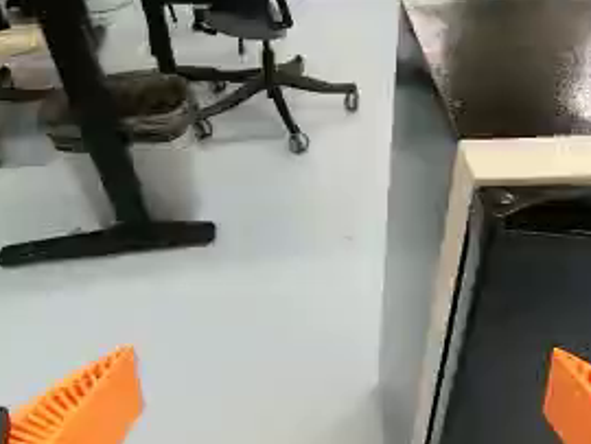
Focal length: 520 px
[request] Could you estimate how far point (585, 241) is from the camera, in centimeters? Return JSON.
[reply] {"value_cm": 31.4}
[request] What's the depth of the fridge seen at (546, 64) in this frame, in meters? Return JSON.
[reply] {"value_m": 0.456}
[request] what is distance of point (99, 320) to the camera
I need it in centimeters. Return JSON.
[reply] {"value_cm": 130.0}
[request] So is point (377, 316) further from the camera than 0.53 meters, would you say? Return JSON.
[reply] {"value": true}
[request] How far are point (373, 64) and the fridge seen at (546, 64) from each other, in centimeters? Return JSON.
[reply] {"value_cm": 202.6}
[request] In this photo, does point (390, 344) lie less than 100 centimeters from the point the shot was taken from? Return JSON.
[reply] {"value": true}
